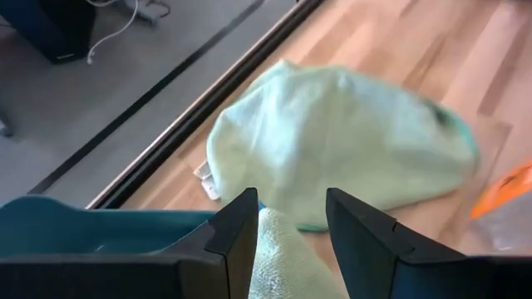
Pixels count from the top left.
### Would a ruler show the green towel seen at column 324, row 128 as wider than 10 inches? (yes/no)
no

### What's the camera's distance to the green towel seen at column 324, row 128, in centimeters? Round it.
34 centimeters

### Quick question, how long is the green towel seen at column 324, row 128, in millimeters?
310 millimeters

